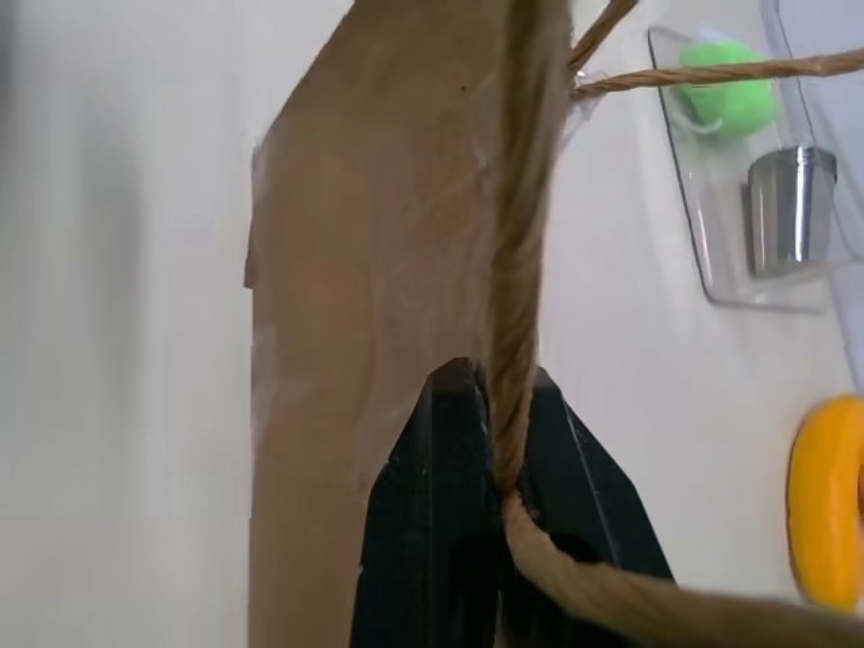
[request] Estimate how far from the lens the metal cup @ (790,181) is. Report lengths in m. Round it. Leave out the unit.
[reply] 0.40
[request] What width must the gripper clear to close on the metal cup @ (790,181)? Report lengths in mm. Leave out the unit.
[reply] 61
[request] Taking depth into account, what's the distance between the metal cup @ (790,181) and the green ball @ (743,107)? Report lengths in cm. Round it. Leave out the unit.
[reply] 7
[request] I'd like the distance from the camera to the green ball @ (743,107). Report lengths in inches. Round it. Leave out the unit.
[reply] 16
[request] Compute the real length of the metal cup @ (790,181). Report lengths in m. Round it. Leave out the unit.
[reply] 0.10
